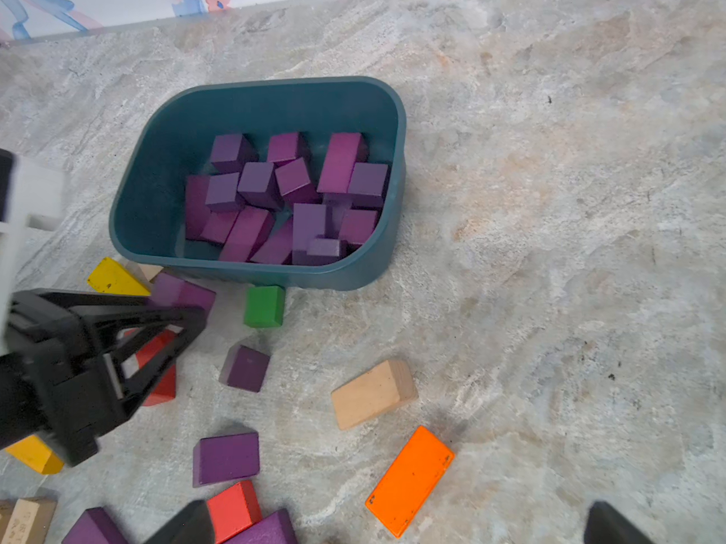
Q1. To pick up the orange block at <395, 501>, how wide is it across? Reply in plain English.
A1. The physical width of the orange block at <395, 501> comes out to 0.031 m.

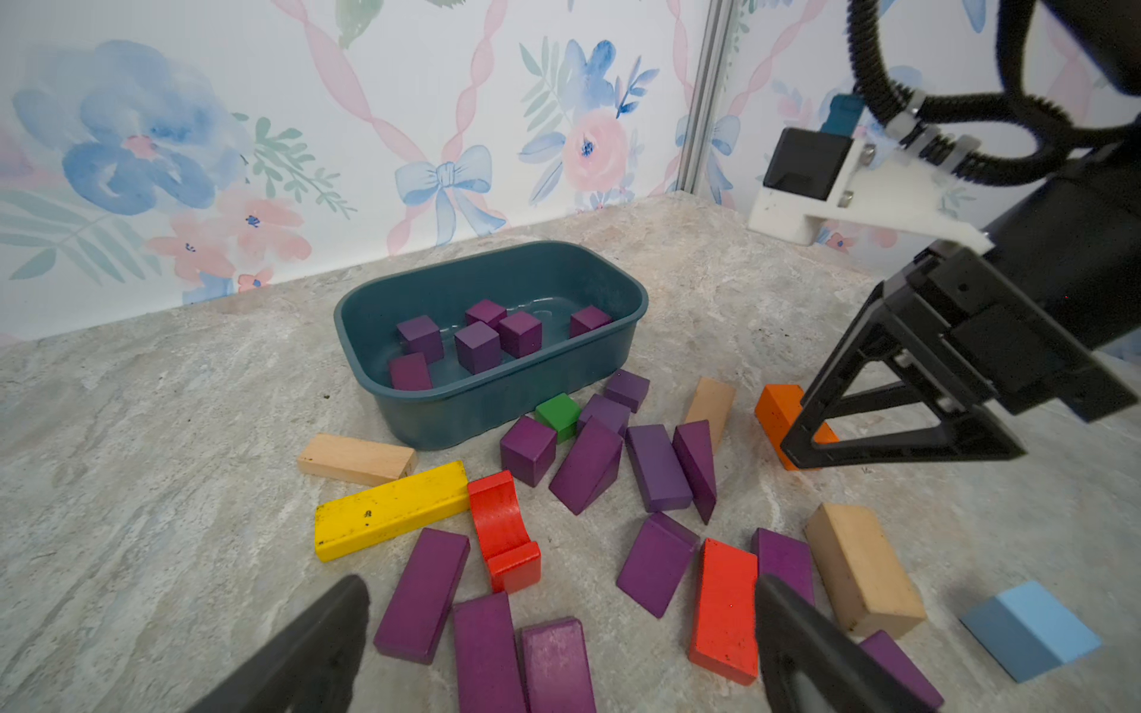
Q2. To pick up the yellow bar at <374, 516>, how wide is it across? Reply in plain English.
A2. The physical width of the yellow bar at <374, 516> comes out to 0.031 m.

